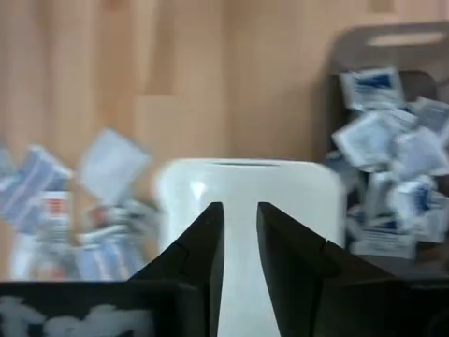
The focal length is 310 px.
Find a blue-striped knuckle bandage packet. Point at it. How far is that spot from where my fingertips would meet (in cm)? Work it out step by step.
Where the fingertips would meet: at (247, 220), depth ≈ 10.9 cm
Blue-striped knuckle bandage packet: at (44, 176), depth ≈ 31.6 cm
Forward = object depth - fingertip depth = 31.6 - 10.9 = 20.7 cm
Right of the fingertips ≈ -19.1 cm
Down from the fingertips ≈ -1.0 cm
Total distance = √(forward² + right² + down²) = √(20.7² + (-19.1)² + (-1.0)²) = 28.2 cm
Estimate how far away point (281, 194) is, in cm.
29.8
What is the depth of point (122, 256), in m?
0.299
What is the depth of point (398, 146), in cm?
26.1
